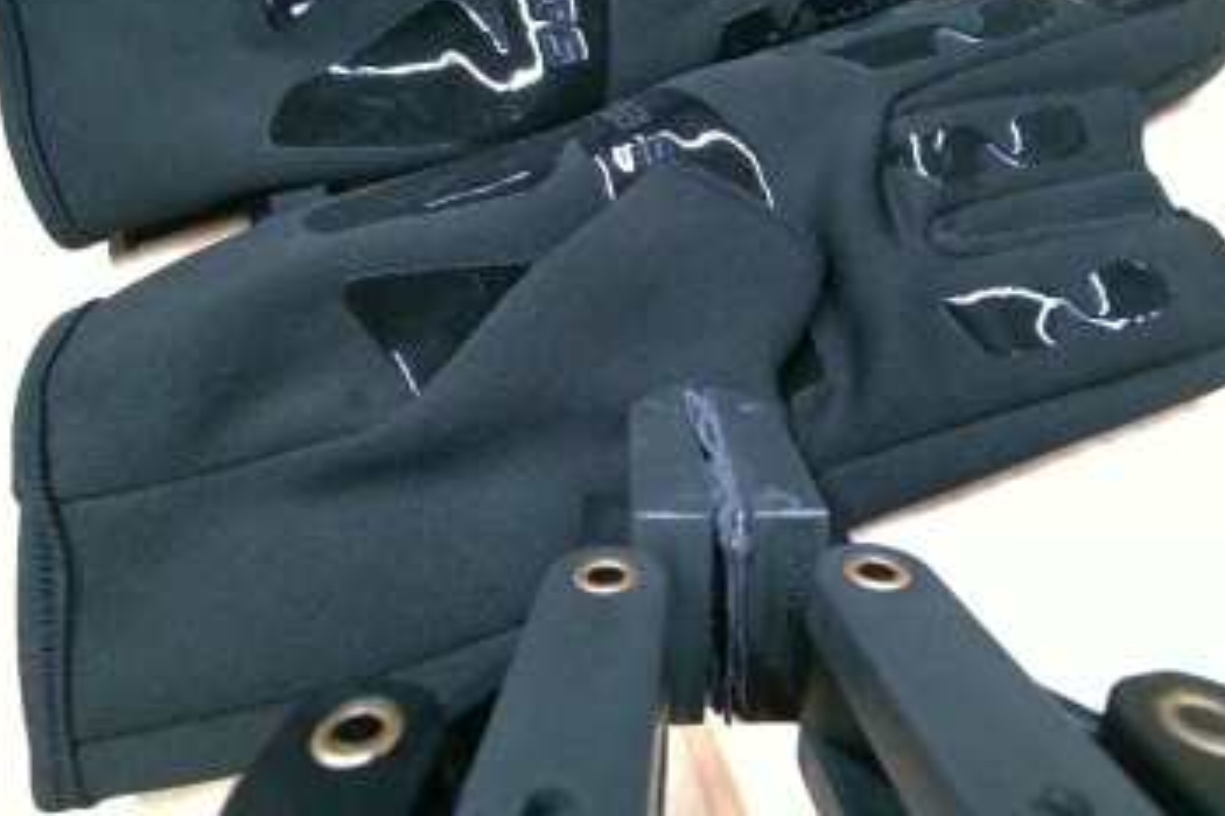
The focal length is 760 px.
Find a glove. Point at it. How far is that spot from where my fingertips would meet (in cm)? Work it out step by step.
Where the fingertips would meet: pixel (692, 439), depth: about 11.2 cm
Glove: pixel (320, 450), depth: about 12.0 cm
Ahead = object depth - fingertip depth = 12.0 - 11.2 = 0.8 cm
Right of the fingertips: about -5.8 cm
Down from the fingertips: about 0.2 cm
Distance = sqrt(ahead^2 + right^2 + down^2) = sqrt(0.8^2 + (-5.8)^2 + 0.2^2) = 5.9 cm
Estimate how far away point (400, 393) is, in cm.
12.5
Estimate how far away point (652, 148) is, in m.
0.143
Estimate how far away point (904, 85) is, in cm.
15.4
